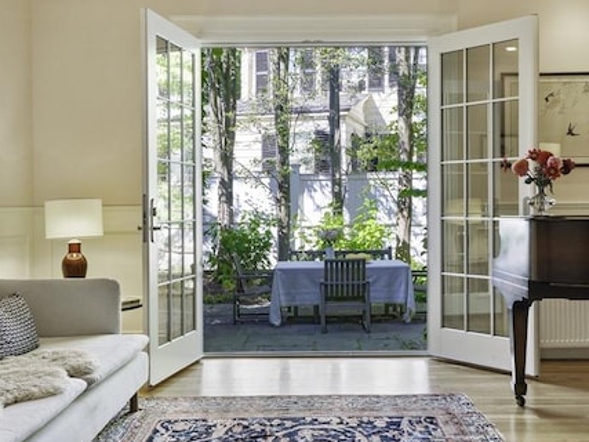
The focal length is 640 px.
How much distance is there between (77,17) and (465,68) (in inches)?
111

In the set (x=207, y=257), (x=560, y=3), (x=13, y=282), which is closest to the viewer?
(x=13, y=282)

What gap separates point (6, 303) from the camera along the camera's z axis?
10.00 ft

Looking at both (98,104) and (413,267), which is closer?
(98,104)

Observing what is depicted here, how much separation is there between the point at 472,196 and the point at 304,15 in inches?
70.3

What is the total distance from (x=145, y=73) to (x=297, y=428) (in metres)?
2.26

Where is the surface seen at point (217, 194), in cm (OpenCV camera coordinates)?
(-99, -35, 819)

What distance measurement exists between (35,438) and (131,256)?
7.95 feet

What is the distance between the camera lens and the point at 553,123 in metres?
4.56

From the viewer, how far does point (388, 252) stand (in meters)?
7.36

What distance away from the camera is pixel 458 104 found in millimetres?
4515

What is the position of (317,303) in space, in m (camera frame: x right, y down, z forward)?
(0.23, 0.80, 6.21)

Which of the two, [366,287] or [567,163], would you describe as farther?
[366,287]

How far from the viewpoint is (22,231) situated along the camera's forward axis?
4436 millimetres

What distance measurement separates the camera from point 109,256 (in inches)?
182

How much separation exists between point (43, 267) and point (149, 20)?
1926mm

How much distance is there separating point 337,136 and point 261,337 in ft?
11.0

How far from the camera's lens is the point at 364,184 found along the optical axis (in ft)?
27.3

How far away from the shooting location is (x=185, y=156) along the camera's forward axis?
14.8ft

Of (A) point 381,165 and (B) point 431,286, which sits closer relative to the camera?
(B) point 431,286

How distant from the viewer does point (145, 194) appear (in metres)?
3.90

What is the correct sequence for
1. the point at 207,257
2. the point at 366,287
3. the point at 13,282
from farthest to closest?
the point at 207,257 > the point at 366,287 > the point at 13,282

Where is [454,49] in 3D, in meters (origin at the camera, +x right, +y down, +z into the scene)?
(1.14, -1.22, 4.49)
